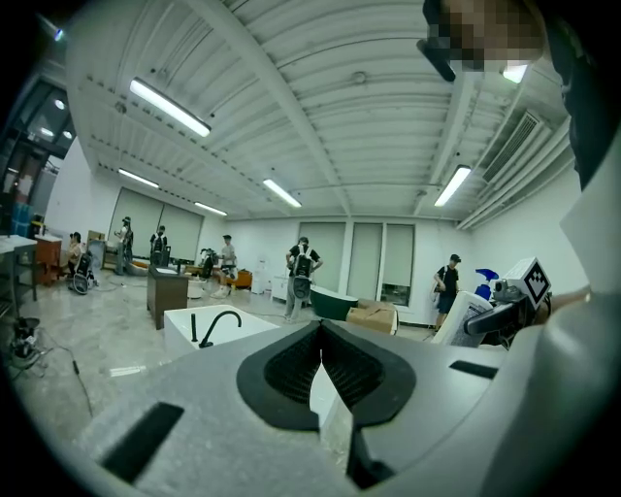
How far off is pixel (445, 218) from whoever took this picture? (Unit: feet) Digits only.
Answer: 9.3
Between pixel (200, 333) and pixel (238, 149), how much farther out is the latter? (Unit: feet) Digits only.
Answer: 3.8
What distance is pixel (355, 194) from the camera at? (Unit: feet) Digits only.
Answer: 10.2
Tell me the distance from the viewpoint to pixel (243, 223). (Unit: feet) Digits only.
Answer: 17.6
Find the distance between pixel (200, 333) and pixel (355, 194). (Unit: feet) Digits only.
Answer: 11.2
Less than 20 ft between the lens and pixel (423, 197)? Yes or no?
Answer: Yes
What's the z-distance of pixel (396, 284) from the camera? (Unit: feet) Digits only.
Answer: 11.0
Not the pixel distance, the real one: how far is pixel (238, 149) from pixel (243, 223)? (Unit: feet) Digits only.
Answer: 12.4
